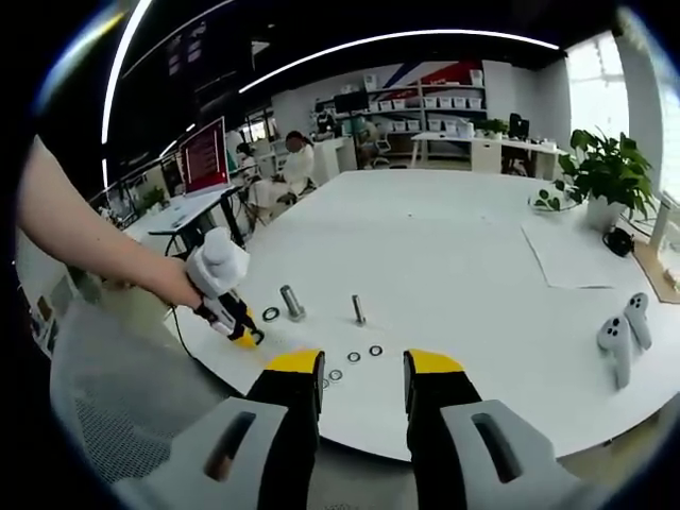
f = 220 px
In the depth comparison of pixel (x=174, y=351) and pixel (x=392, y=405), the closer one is pixel (x=392, y=405).
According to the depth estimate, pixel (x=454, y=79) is 369 cm from the camera.
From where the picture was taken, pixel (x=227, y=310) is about 29 cm away.
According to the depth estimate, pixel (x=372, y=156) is 439 cm from the camera.
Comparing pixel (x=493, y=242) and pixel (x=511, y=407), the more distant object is pixel (x=493, y=242).
